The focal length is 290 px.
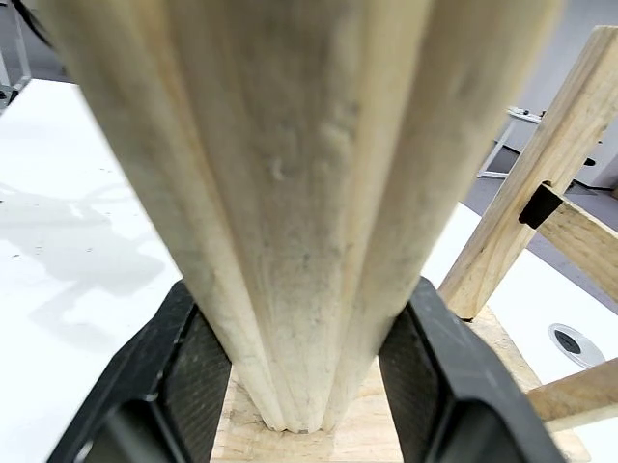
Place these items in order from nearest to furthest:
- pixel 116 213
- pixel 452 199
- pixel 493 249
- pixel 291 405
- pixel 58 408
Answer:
1. pixel 452 199
2. pixel 291 405
3. pixel 58 408
4. pixel 493 249
5. pixel 116 213

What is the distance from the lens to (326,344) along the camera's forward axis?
0.229ft

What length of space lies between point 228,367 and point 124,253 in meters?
0.21

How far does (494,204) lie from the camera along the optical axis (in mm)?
201

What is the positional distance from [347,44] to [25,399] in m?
0.22

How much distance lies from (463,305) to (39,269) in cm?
32.7

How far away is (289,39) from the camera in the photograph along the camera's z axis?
32 mm

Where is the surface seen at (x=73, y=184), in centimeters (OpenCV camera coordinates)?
(-23.9, -6.7, 30.2)

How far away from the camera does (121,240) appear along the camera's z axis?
254 mm

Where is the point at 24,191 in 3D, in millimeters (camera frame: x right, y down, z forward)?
(-272, -56, 280)

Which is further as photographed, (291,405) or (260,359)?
(291,405)

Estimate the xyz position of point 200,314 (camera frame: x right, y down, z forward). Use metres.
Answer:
(-0.024, 0.015, 0.066)

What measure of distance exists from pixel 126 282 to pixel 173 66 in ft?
0.74

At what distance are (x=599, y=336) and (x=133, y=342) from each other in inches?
15.78

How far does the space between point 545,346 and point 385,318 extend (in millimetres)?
284

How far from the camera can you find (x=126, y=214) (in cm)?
28.1

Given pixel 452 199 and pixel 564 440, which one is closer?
pixel 452 199

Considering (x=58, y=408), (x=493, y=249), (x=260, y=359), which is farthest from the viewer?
(x=493, y=249)

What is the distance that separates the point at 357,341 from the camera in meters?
0.07

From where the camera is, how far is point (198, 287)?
58 millimetres

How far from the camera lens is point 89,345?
18.0 centimetres

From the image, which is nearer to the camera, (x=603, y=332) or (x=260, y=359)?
(x=260, y=359)

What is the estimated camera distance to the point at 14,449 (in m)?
0.13
